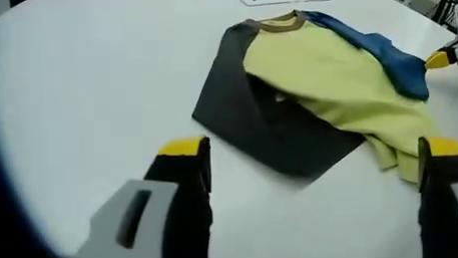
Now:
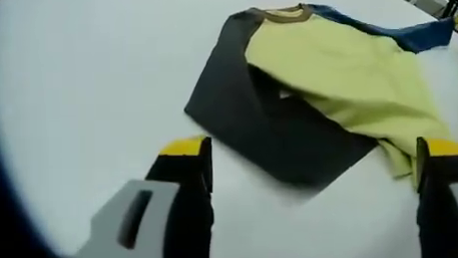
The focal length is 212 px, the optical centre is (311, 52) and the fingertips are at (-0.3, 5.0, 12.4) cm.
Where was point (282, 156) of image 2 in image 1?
[279, 152]
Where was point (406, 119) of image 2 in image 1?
[392, 117]
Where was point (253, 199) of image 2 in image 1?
[253, 190]
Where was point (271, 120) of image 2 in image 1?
[268, 122]
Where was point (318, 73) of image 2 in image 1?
[310, 78]
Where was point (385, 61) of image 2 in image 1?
[374, 64]
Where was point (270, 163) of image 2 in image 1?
[268, 158]
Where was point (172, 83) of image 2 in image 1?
[179, 93]
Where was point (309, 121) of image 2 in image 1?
[302, 122]
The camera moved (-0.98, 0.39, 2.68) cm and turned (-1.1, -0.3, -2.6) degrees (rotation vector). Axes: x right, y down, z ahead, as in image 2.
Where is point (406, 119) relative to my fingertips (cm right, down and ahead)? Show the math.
Same point in image 1: (392, 117)
Lens distortion: too large to triangulate
Estimated depth ≈ 21.9 cm
Right of the camera ≈ 10.9 cm
Down from the camera ≈ 7.8 cm
Offset = (right, down, depth) - fingertips = (10.9, 7.8, 21.9) - (-0.3, 5.0, 12.4) = (11.2, 2.8, 9.5) cm
Between the fingers? no
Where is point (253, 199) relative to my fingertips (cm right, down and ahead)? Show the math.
Same point in image 1: (253, 190)
Lens distortion: too large to triangulate
Estimated depth ≈ 13.0 cm
Right of the camera ≈ -4.6 cm
Down from the camera ≈ 11.3 cm
Offset = (right, down, depth) - fingertips = (-4.6, 11.3, 13.0) - (-0.3, 5.0, 12.4) = (-4.3, 6.3, 0.6) cm
Between the fingers? no
